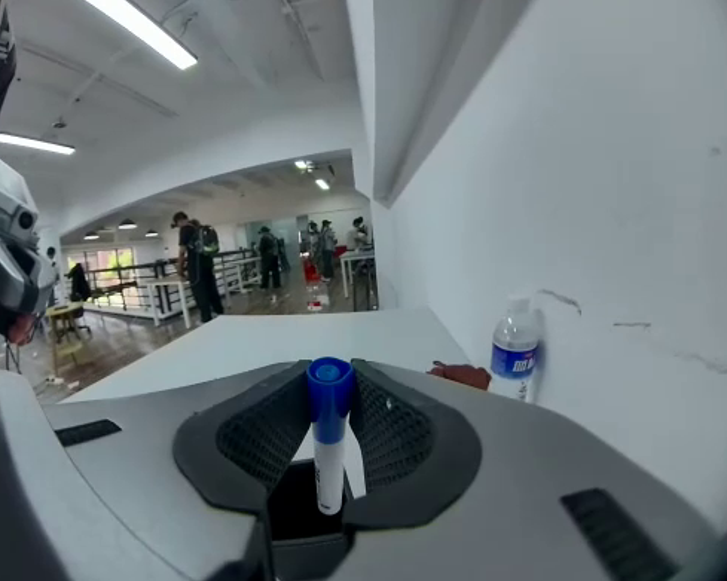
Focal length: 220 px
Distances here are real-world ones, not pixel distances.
Kindly provide the distance between point <237, 336> and point <177, 135>.
Answer:
The distance is about 340.1 centimetres.
How far away from the viewer does point <440, 293> sit?
Answer:
It's roughly 77.2 centimetres from the lens.
Is distance camera to point <486, 75> smaller than 50 centimetres? Reply YES or NO.
Answer:
YES.
Is point <486, 367> more in the foreground than point <183, 299>? Reply YES or NO.
Answer:
YES.
distance from camera to point <388, 296>?
Answer:
Somewhere near 259.6 centimetres.
